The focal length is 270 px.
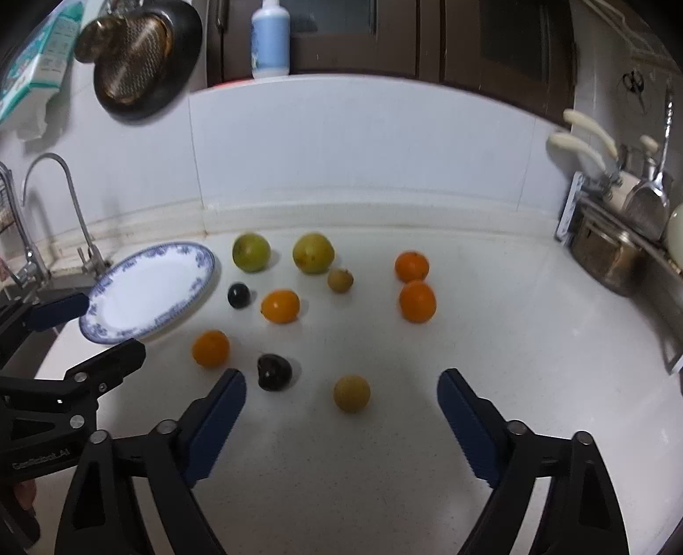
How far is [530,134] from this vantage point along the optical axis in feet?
1.148

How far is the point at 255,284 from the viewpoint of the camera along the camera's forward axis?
31.3 centimetres

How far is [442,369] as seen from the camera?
216mm

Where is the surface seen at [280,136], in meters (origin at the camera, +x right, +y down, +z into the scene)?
(-0.091, -0.211, 0.359)

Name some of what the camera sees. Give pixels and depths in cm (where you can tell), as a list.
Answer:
- steel pot (606, 255)
- blue-rimmed white plate (188, 294): 27.8 cm

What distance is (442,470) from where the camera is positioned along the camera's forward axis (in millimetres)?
142

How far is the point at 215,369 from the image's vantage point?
8.28 inches

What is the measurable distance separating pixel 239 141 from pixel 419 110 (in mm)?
274

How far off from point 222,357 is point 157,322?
0.329 feet

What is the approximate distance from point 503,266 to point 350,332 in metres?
0.271

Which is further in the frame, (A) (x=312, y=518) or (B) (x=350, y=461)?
(B) (x=350, y=461)

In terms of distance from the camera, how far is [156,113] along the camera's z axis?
0.300m

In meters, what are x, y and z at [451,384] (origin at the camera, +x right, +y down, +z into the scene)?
(0.041, 0.039, 0.089)

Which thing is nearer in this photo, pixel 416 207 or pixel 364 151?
pixel 364 151

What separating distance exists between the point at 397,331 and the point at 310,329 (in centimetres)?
8.3

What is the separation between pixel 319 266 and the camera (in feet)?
1.017

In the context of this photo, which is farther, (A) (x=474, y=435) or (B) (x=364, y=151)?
(B) (x=364, y=151)

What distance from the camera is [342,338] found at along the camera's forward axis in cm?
24.7
